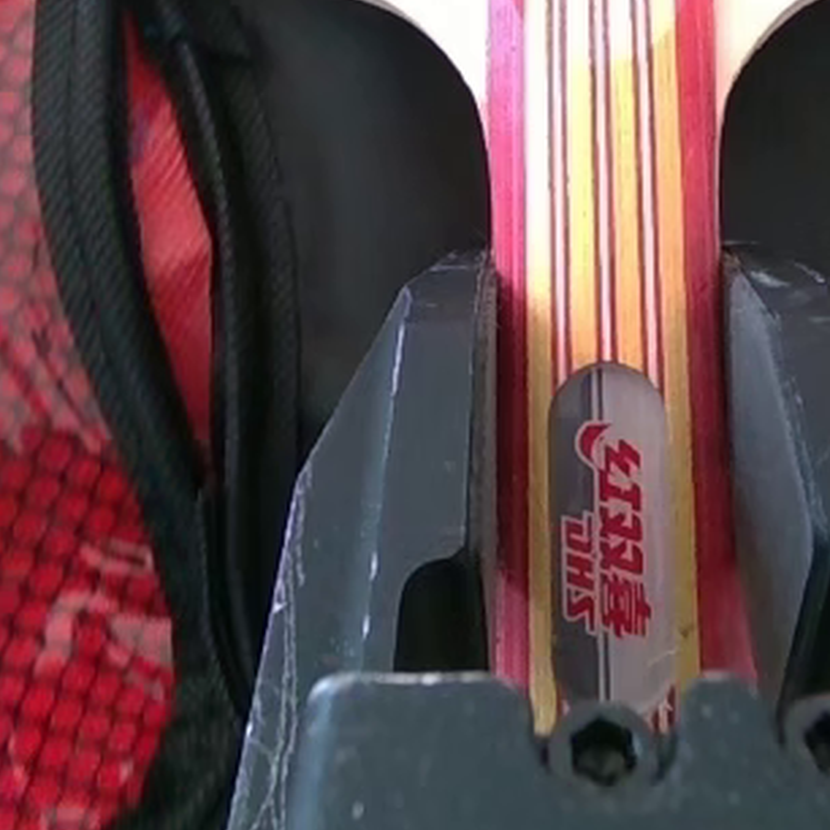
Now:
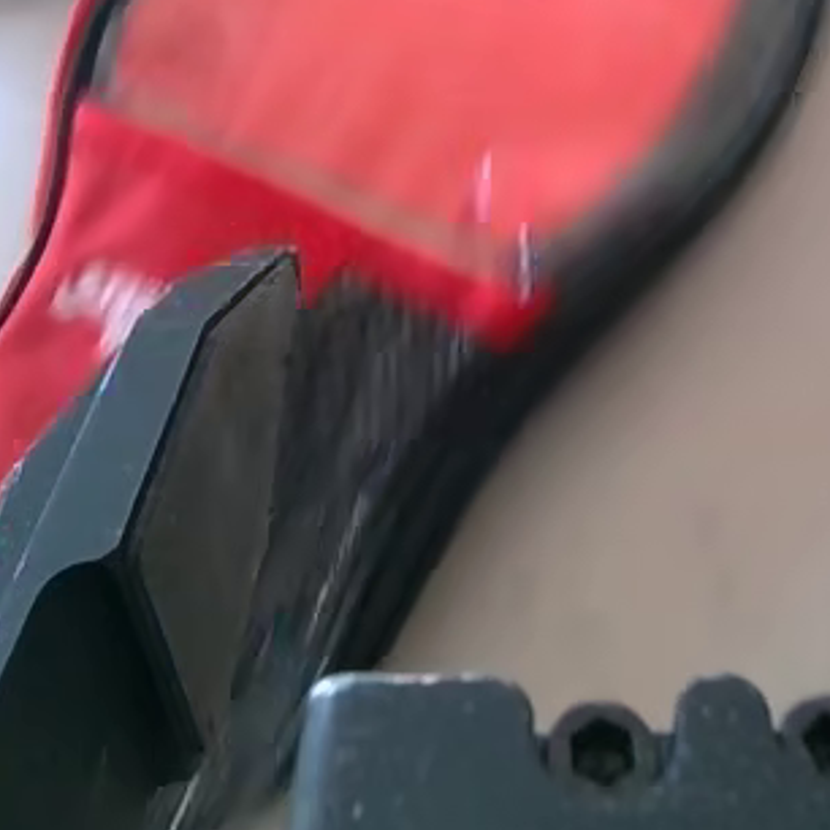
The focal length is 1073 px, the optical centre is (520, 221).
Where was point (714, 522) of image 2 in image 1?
out of view
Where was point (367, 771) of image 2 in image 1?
on the gripper
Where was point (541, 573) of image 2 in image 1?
out of view
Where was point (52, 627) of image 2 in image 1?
on the gripper
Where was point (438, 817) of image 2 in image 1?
on the gripper
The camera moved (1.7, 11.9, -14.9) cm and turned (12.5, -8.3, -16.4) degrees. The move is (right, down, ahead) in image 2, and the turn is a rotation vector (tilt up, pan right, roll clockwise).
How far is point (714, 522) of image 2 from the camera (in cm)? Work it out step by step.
Match in image 1: out of view, so can't triangulate
Estimated depth ≈ 20.5 cm
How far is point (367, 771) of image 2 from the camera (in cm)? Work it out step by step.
Match in image 1: it moves with the camera, so can't triangulate
Estimated depth ≈ 6.0 cm
